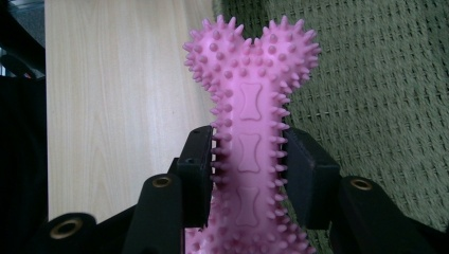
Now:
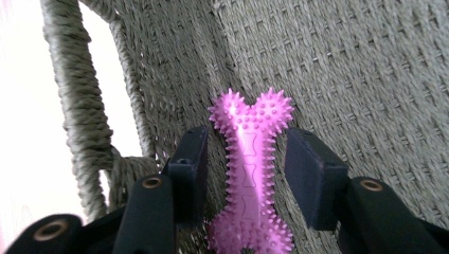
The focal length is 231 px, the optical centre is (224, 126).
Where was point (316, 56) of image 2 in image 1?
[346, 108]
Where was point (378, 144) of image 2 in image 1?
[383, 176]
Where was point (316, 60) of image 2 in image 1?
[346, 111]
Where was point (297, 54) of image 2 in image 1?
[333, 104]
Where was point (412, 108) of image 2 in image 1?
[408, 154]
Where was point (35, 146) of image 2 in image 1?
[116, 138]
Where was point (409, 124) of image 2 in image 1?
[405, 165]
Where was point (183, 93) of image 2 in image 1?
hidden
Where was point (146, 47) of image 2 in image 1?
hidden
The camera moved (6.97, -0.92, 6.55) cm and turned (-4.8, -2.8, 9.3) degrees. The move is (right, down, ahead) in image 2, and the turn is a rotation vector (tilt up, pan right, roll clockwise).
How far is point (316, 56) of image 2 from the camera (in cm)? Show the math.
Same point in image 1: (346, 108)
Lens distortion: small
Corrected for the turn = (346, 108) rotated by (4.8, 2.8, -9.3) degrees = (356, 66)
Disparity in x = 356 - 316 = 40 px
Pixels from centre = 356 - 224 = 132 px
Depth = (focal length × move right - pixels from centre × move ahead) / disparity = (231 × 6.97 - 132 × 6.55) / 40 = (1610.07 - 864.6) / 40 = 745.47 / 40 = 18.6 cm
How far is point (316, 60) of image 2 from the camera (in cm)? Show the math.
Same point in image 1: (346, 111)
Lens distortion: small
Corrected for the turn = (346, 111) rotated by (4.8, 2.8, -9.3) degrees = (357, 69)
Disparity in x = 357 - 316 = 41 px
Pixels from centre = 357 - 224 = 133 px
Depth = (focal length × move right - pixels from centre × move ahead) / disparity = (231 × 6.97 - 133 × 6.55) / 41 = (1610.07 - 871.15) / 41 = 738.92 / 41 = 18.0 cm
